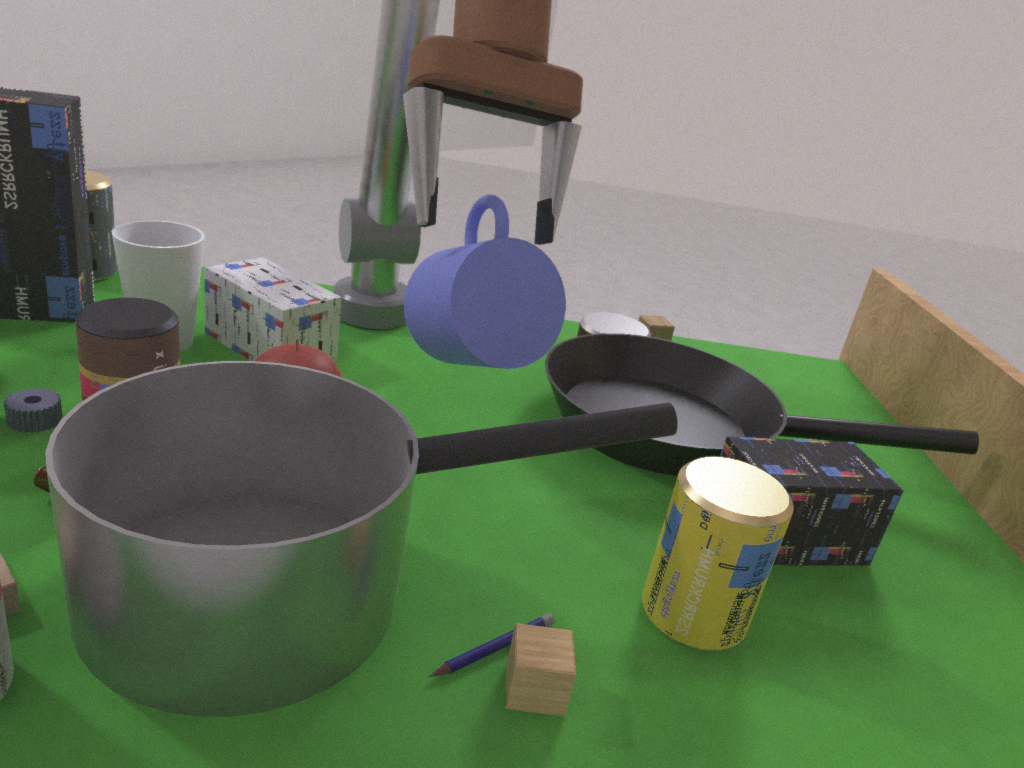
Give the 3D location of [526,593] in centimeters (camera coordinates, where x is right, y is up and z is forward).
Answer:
(1.0, -14.5, 55.8)

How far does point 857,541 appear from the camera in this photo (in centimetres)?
63.7

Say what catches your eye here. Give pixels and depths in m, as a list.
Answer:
- gear [33, 410]: 0.625 m
- mug [486, 298]: 0.554 m

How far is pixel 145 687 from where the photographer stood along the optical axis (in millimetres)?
423

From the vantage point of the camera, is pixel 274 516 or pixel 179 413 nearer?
pixel 179 413

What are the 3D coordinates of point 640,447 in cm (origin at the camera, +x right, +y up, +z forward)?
(11.2, -5.6, 70.7)

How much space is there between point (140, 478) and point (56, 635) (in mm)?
110

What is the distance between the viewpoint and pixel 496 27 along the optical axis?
22.06 inches

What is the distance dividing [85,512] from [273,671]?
4.96 inches

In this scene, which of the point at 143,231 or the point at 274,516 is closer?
the point at 274,516

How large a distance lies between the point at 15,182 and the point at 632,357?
628 millimetres

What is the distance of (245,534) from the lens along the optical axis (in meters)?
0.559

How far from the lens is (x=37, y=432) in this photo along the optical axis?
0.632 metres

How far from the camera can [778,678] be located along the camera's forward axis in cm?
52.4

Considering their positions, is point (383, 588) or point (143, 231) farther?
point (143, 231)

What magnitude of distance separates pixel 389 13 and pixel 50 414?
1.501 feet

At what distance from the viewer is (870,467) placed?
0.645 metres

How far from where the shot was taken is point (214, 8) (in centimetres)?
380.6
